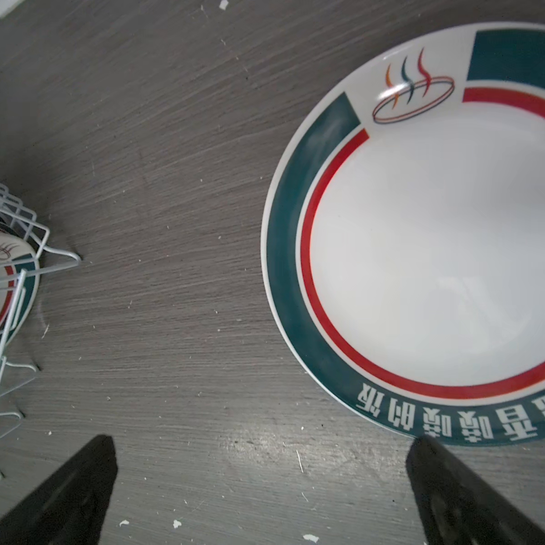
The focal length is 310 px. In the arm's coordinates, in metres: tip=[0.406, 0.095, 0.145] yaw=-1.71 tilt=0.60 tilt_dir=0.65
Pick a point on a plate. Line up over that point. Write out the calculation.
Plate: at (491, 243)
Where the gripper would land: (344, 354)
Offset right in the picture ≈ 0.073 m
Offset up in the picture ≈ 0.064 m
Picture right, in the arm's axes = (cos(yaw), sin(yaw)) = (cos(-1.71), sin(-1.71)) = (-0.139, -0.990)
Picture up, in the arm's axes = (-sin(yaw), cos(yaw)) = (0.990, -0.139)
Move = offset right * picture right + offset up * picture up = 0.073 * (-0.139, -0.990) + 0.064 * (0.990, -0.139) = (0.053, -0.081) m
Goal = tip + move = (0.406, 0.095) + (0.053, -0.081) = (0.459, 0.014) m
Length of the move = sqrt(0.053^2 + (-0.081)^2) = 0.097 m
Lined up before the move (within 0.02 m)? 0.097 >= 0.02, so no
